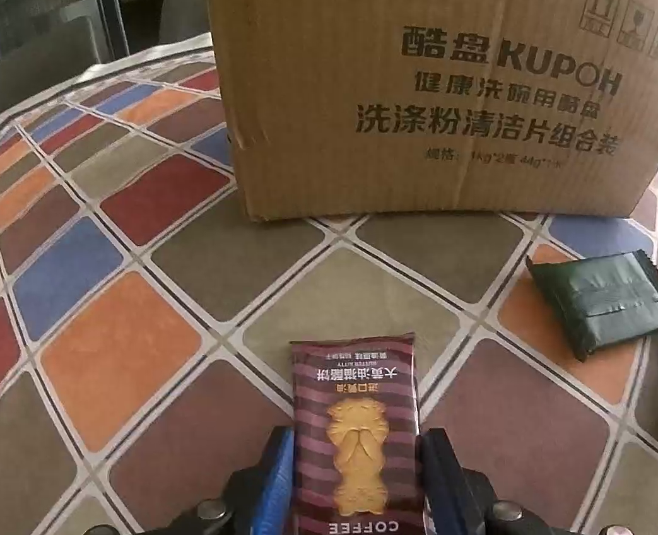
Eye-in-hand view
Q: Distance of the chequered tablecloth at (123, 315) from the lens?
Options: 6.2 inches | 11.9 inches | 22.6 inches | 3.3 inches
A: 6.2 inches
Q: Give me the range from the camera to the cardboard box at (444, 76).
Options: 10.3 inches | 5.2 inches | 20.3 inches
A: 5.2 inches
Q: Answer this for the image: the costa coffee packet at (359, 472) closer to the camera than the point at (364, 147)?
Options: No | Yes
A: Yes
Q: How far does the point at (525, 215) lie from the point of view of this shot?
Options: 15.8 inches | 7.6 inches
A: 7.6 inches
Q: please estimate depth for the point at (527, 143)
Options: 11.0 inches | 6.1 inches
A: 6.1 inches
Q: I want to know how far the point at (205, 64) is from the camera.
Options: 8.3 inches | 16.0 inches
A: 16.0 inches
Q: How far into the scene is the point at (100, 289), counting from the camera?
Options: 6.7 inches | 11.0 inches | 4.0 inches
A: 6.7 inches
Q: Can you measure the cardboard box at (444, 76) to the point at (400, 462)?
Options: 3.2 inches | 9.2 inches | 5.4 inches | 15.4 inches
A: 5.4 inches
